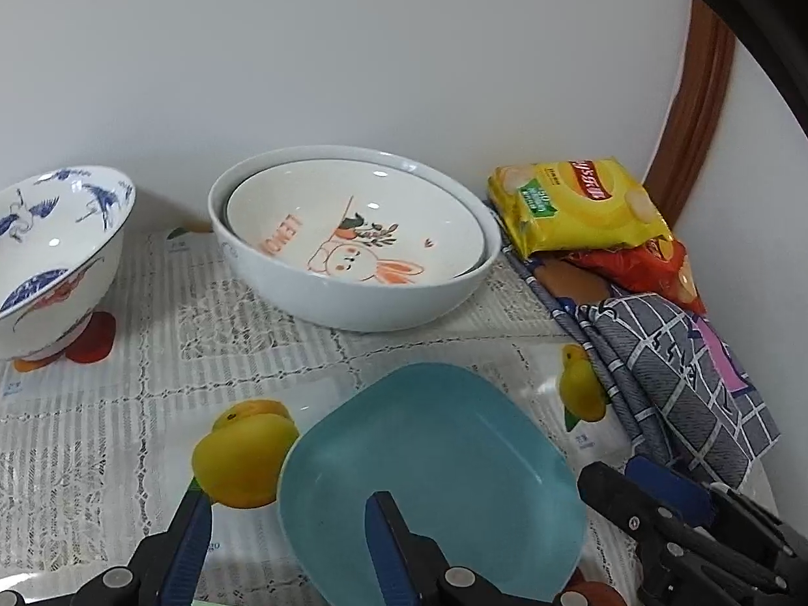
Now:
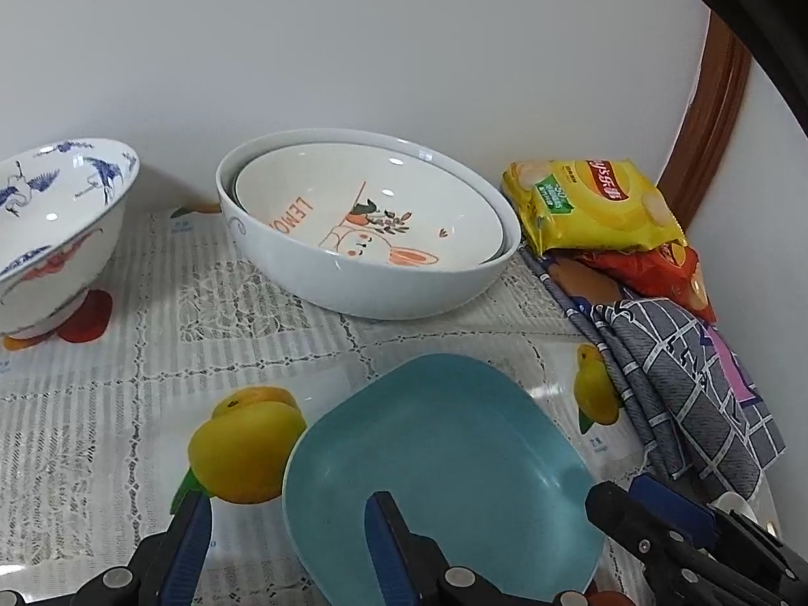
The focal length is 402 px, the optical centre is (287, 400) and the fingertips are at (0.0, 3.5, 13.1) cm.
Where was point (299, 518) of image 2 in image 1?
[294, 521]
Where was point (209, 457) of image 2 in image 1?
[211, 467]
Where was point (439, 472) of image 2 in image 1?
[426, 474]
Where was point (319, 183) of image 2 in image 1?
[307, 200]
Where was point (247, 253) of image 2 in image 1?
[241, 274]
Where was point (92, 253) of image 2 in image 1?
[96, 280]
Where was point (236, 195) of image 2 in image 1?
[228, 219]
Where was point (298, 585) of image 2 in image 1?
[295, 581]
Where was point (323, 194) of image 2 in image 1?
[312, 210]
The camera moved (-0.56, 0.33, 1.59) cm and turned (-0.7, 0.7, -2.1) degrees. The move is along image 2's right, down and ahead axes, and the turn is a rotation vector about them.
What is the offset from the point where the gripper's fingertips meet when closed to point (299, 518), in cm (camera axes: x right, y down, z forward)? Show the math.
Match in image 1: (294, 521)
Lens distortion: small
With the camera's turn undone = (294, 521) rotated by (0.7, -0.7, 2.1) degrees = (285, 516)
Parallax in x = 285 - 299 = -14 px
Pixels from centre = 285 - 287 = -2 px
Depth = (focal length * move right - pixels from centre * move ahead) / parallax = (402 * (-0.56) - (-2) * 1.59) / (-14) = (-225.12 - (-3.18)) / (-14) = -221.94 / (-14) = 15.9 cm
Right of the camera = (x - centre x) * depth / focal length = (299 - 287) * 15.9 / 402 = 0.5 cm
Down from the camera = (y - centre y) * depth / focal length = (518 - 400) * 15.9 / 402 = 4.7 cm
From the fingertips = (right, down, depth) - fingertips = (0.5, 4.7, 15.9) - (0.0, 3.5, 13.1) = (0.5, 1.2, 2.8) cm
Is that point where the fingertips would close? no
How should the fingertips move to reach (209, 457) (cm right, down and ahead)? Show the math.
Match in image 1: (211, 467)
Lens distortion: small
With the camera's turn undone = (211, 467) rotated by (0.7, -0.7, 2.1) degrees = (204, 459)
Parallax in x = 204 - 209 = -5 px, too small to triangulate
Depth: about 17.7 cm
Right of the camera = (x - centre x) * depth / focal length = (209 - 287) * 17.7 / 402 = -3.4 cm
Down from the camera = (y - centre y) * depth / focal length = (457 - 400) * 17.7 / 402 = 2.5 cm
From the fingertips = (right, down, depth) - fingertips = (-3.4, 2.5, 17.7) - (0.0, 3.5, 13.1) = (-3.4, -1.0, 4.6) cm
Is that point where the fingertips would close? no
